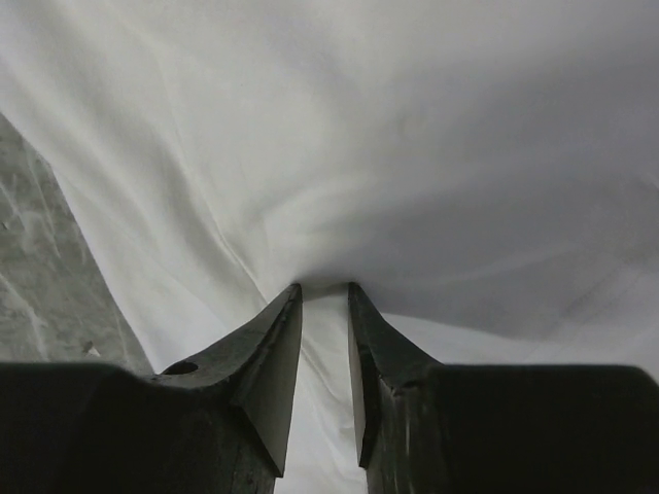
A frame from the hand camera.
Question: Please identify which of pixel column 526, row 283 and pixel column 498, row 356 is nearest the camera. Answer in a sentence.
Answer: I'd say pixel column 526, row 283.

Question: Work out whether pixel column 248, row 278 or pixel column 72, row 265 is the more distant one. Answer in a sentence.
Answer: Pixel column 72, row 265 is the more distant one.

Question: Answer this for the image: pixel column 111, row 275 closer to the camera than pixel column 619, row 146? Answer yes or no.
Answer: no

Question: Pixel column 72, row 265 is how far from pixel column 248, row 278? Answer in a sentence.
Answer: That's roughly 10.5cm.

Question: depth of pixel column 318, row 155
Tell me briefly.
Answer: 12.2cm from the camera.

